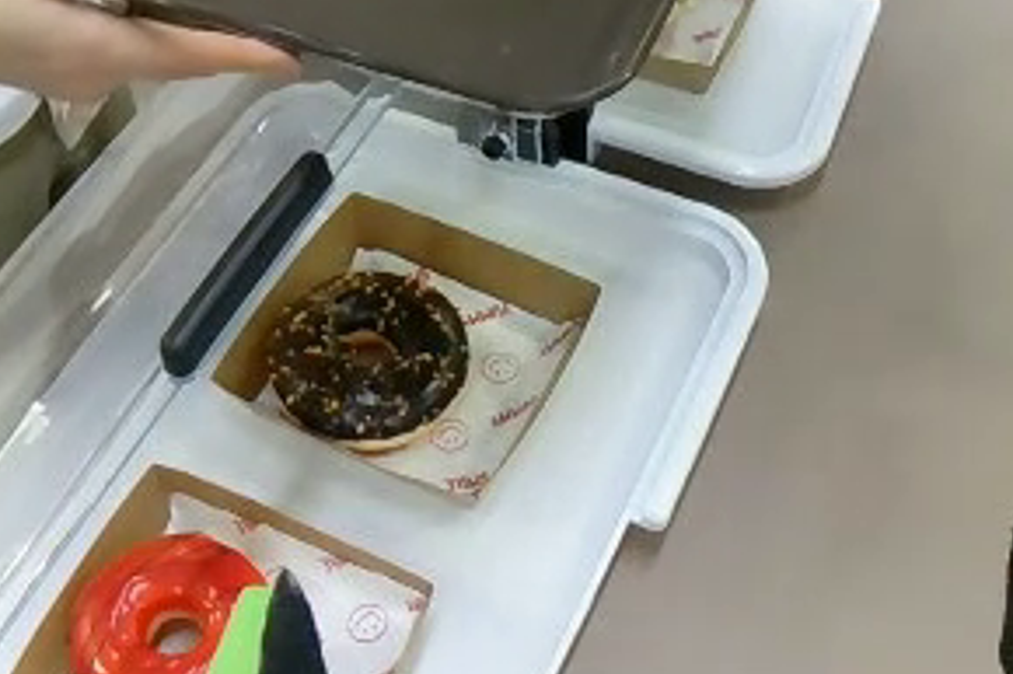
If a marble started at the red donut located at (176, 577) and rolled straight toward the right edge of the photo, would it cross the photo's centre line?
Yes
If this camera image were flipped horizontally twice, which side of the dark sprinkled donut located at (368, 357) would the red donut located at (176, 577) be on: right or left?
Left
